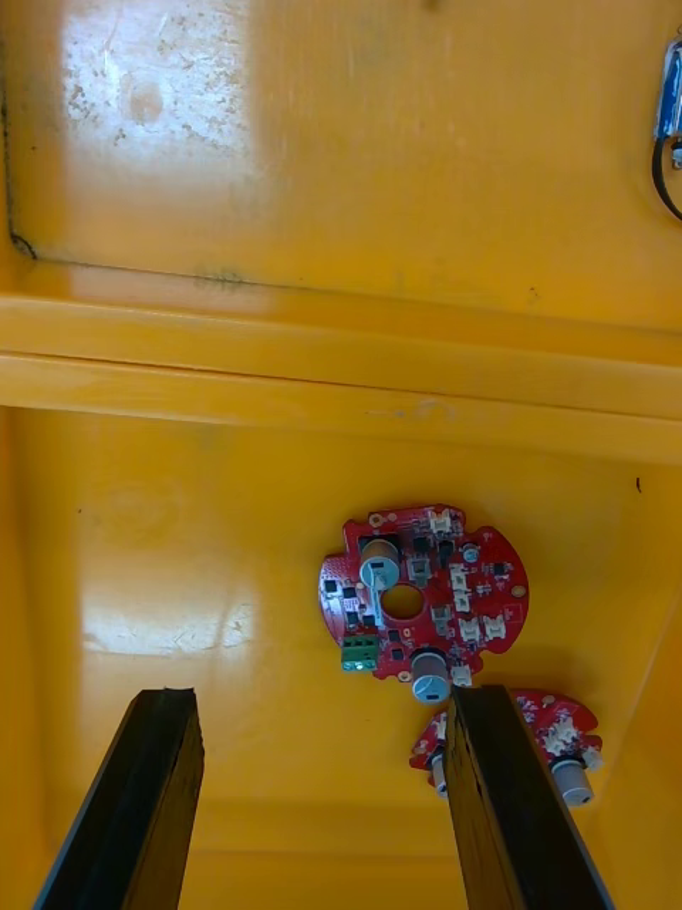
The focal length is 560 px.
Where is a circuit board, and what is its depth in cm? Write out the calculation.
Position in the image: (469, 595)
Edge pixels: (320, 594), (527, 594)
Size in the image = 527 − 320 = 207 px
True size ≈ 9.0 cm
Depth = focal length × true size / size in the image = 560 × 9.0 / 207 = 24.3 cm
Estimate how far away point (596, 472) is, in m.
0.241
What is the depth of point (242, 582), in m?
0.252
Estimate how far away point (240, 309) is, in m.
0.170
